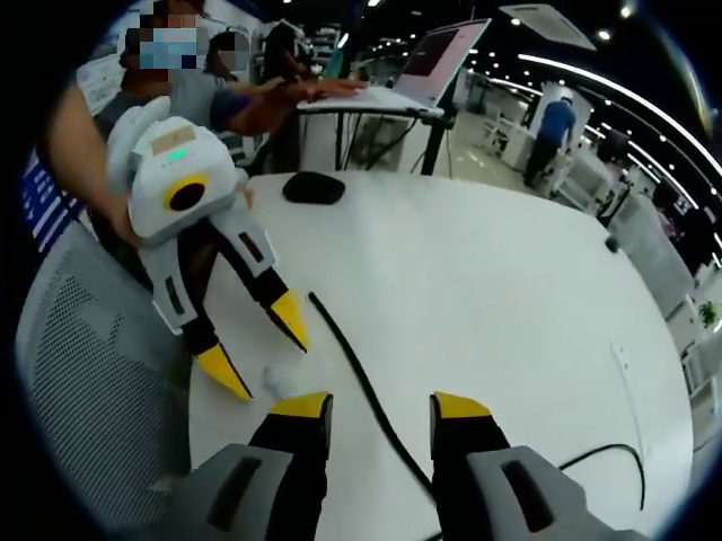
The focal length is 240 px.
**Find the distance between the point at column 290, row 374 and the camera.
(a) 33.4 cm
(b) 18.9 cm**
b

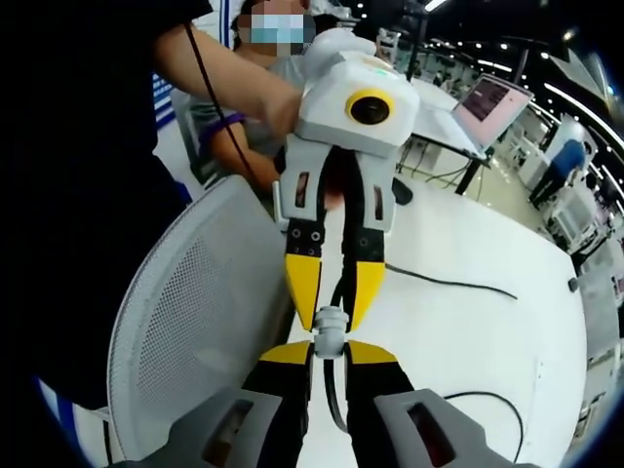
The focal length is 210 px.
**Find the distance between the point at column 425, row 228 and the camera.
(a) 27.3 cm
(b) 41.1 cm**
b

